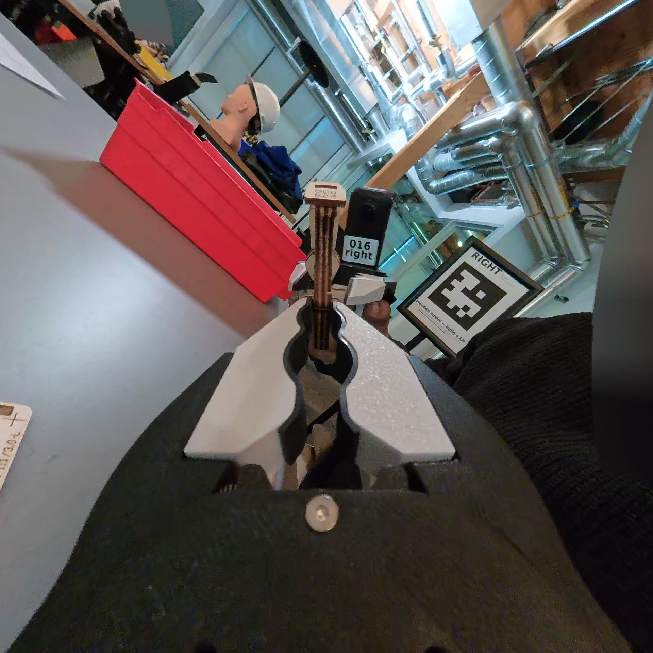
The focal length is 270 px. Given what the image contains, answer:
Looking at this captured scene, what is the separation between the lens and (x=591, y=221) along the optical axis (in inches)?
104.27

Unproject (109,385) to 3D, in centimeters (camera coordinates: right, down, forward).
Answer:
(-11.8, 3.2, 14.8)

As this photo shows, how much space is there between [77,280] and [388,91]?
4887mm

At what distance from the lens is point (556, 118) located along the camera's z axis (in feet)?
8.618

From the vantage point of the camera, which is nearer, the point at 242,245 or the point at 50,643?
the point at 50,643

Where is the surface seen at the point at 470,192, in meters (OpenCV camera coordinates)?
(2.002, -1.865, 3.808)

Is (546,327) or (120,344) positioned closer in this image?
(120,344)

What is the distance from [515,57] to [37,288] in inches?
124.82

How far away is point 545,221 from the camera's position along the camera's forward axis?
2564mm

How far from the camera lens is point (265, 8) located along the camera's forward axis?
468.7 centimetres

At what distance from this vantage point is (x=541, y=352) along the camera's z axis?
287 millimetres

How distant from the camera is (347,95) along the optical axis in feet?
14.940

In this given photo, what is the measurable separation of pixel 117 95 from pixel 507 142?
12.498 ft

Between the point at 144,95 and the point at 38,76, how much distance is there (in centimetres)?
18.3

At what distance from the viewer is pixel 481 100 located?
275.3 centimetres

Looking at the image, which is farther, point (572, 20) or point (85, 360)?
point (572, 20)

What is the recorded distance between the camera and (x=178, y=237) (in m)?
0.361

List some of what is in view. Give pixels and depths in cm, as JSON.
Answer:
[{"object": "grey table", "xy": [88, 282], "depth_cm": 18.8}, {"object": "red bin", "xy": [198, 198], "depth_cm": 35.6}, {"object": "framed marker sign", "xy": [466, 300], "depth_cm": 81.0}]
